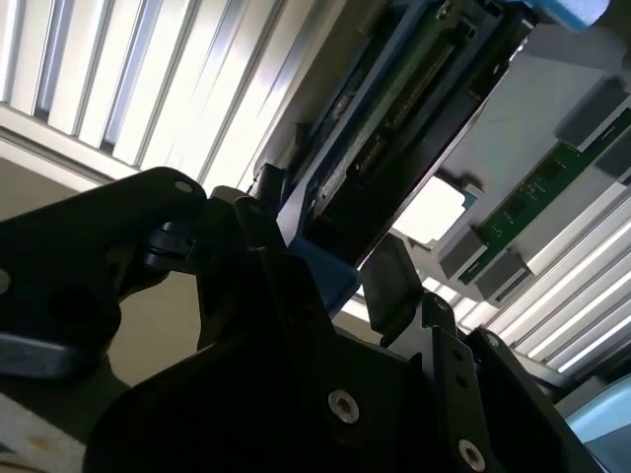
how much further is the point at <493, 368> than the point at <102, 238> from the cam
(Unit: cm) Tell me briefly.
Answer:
Estimated 2.8 centimetres.
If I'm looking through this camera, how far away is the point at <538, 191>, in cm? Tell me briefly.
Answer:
Around 23.6 centimetres.
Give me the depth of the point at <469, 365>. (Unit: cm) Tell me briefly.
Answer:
About 9.2 centimetres.
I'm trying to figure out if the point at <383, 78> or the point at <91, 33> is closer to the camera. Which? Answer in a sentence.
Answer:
The closer one is the point at <383, 78>.
